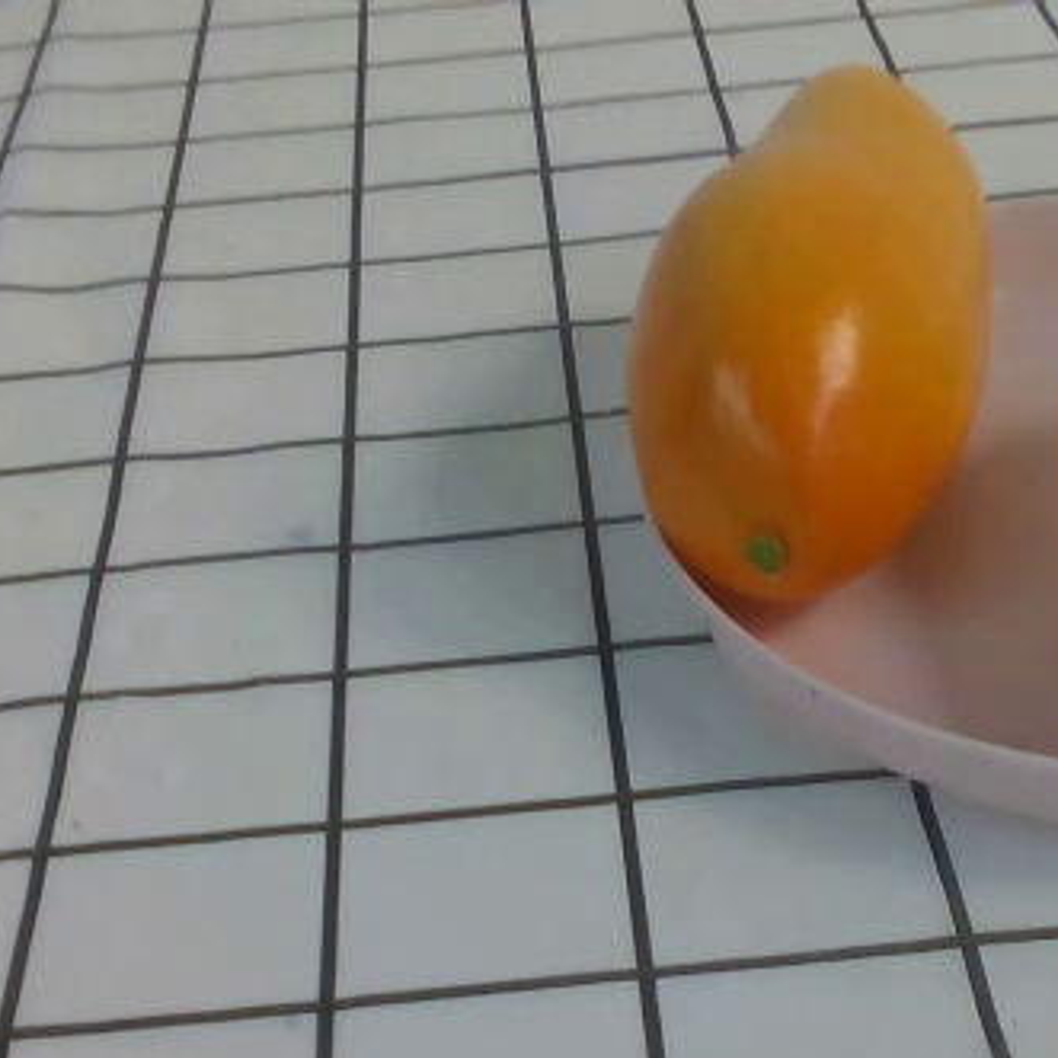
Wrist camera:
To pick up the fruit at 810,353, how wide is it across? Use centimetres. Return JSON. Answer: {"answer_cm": 6.2}
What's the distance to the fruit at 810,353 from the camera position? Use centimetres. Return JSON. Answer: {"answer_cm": 30.6}
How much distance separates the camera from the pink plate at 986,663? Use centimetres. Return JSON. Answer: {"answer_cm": 33.4}
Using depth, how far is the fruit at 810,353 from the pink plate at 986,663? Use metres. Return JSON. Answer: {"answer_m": 0.064}
